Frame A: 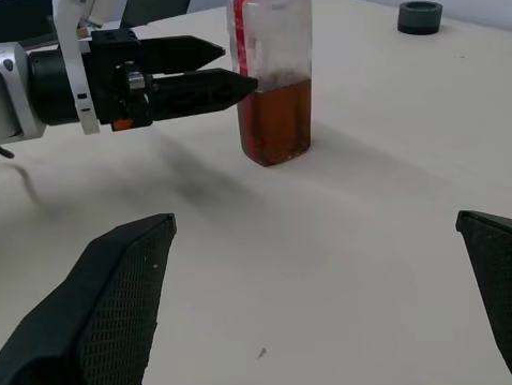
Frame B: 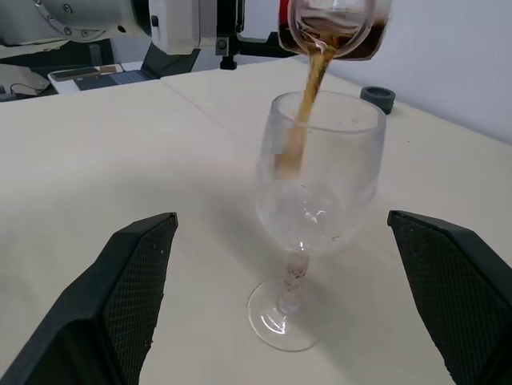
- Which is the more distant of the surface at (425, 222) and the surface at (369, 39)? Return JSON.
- {"answer": "surface at (369, 39)"}
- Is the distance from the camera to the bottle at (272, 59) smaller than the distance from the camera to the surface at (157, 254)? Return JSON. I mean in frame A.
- {"answer": false}
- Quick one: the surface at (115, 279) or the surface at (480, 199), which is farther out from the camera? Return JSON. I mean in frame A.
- {"answer": "surface at (480, 199)"}
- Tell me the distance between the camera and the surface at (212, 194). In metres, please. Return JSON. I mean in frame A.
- {"answer_m": 0.353}
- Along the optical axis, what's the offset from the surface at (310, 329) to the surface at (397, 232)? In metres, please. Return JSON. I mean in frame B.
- {"answer_m": -0.159}
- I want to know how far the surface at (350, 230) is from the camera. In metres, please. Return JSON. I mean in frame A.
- {"answer_m": 0.303}
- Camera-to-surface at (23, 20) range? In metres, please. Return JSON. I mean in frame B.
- {"answer_m": 0.227}
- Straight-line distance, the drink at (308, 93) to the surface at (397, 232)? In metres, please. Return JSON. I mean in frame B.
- {"answer_m": 0.111}
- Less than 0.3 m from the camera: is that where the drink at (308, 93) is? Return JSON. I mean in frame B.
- {"answer": true}
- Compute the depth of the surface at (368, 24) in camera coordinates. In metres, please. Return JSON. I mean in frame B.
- {"answer_m": 0.169}
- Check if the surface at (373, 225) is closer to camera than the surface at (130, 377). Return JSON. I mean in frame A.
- {"answer": false}
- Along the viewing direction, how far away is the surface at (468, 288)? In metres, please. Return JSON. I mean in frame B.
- {"answer_m": 0.066}
